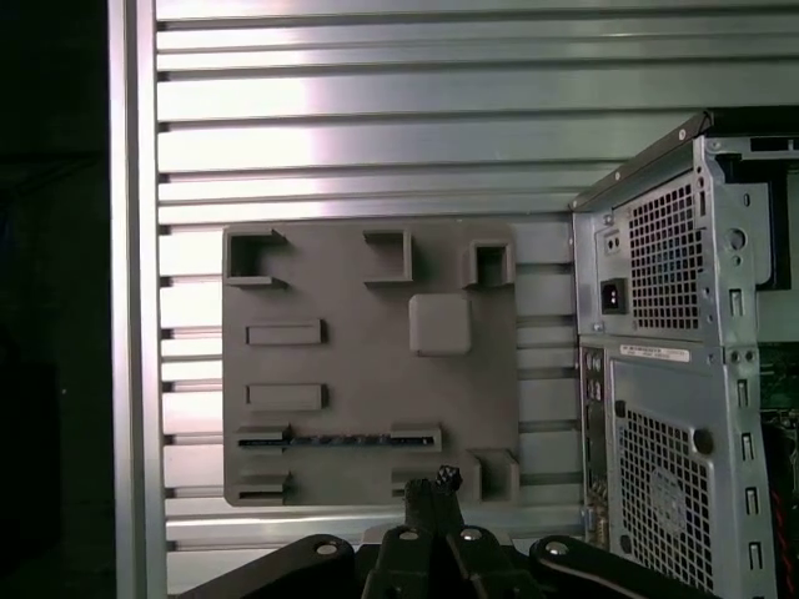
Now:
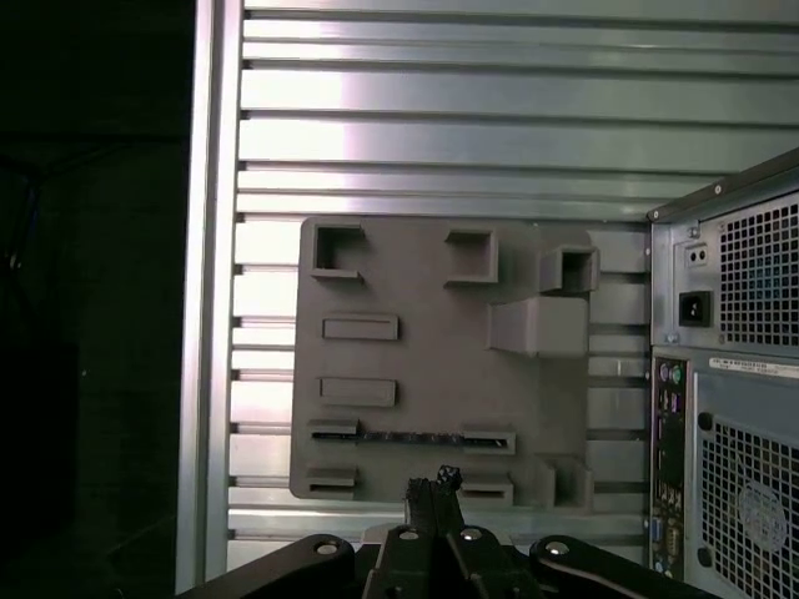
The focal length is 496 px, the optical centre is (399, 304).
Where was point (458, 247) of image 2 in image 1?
[381, 247]
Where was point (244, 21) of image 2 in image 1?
[157, 33]
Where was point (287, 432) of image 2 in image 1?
[220, 441]
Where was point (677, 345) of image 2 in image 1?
[601, 333]
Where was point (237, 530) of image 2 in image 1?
[177, 542]
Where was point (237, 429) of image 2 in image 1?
[173, 441]
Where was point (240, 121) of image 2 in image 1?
[158, 134]
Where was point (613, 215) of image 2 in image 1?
[536, 206]
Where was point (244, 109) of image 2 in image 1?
[161, 121]
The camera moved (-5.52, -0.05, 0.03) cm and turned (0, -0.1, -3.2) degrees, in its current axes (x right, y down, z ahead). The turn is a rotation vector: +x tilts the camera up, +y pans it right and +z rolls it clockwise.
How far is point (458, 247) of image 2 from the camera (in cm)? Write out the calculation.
Same point in image 1: (381, 247)
Lens distortion: small
With the camera's turn undone = (381, 247) rotated by (0, 0.1, 3.2) degrees = (385, 246)
Parallax in x = 385 - 458 = -73 px
Pixels from centre = 385 - 399 = -14 px
Depth = (focal length * move right - pixels from centre * move ahead) / parallax = (496 * (-5.52) - (-14) * 0.03) / (-73) = (-2737.92 - (-0.42)) / (-73) = -2737.5 / (-73) = 37.5 cm
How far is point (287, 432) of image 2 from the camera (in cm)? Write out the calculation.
Same point in image 1: (220, 441)
Lens distortion: small
With the camera's turn undone = (220, 441) rotated by (0, 0.1, 3.2) degrees = (214, 431)
Parallax in x = 214 - 287 = -73 px
Pixels from centre = 214 - 399 = -185 px
Depth = (focal length * move right - pixels from centre * move ahead) / parallax = (496 * (-5.52) - (-185) * 0.03) / (-73) = (-2737.92 - (-5.55)) / (-73) = -2732.37 / (-73) = 37.4 cm
